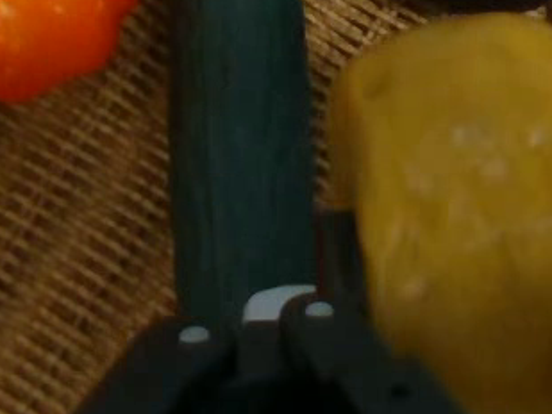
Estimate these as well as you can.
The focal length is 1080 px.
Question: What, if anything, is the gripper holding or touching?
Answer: The gripper is positioned over the end of a long dark green object, but it is unclear whether it is touching it.

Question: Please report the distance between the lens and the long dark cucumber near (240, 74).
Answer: 273 mm

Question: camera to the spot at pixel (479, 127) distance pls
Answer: 178 mm

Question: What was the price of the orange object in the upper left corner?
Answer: It cannot be determined from the photo.

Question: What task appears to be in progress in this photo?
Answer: The gripper appears to be reaching toward produce-like items on a woven surface, possibly to pick one up.

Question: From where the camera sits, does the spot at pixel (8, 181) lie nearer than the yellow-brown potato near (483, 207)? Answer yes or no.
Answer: no

